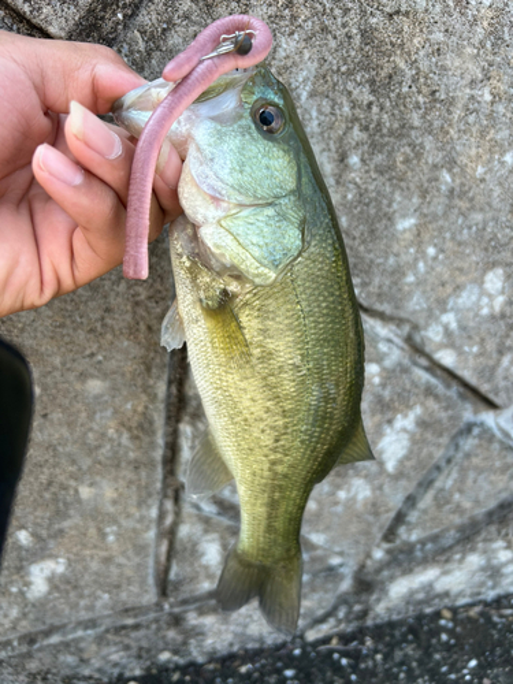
Determine the physical width of the pink rubber worm lure at (173, 110). Give it in cm.

0.9

What's the z-distance of the pink rubber worm lure at (173, 110) from the camera? Give it in cm.

32.4

